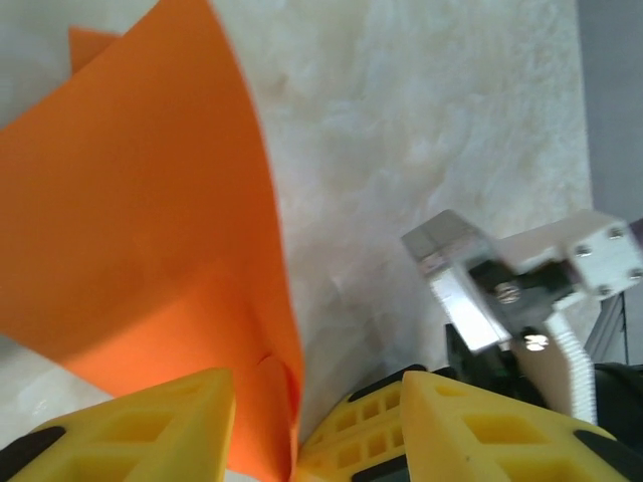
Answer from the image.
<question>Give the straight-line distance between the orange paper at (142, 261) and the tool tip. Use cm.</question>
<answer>6.6 centimeters</answer>
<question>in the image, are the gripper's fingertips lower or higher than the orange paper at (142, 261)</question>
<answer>lower</answer>
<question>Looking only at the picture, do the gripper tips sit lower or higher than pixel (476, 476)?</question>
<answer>higher</answer>
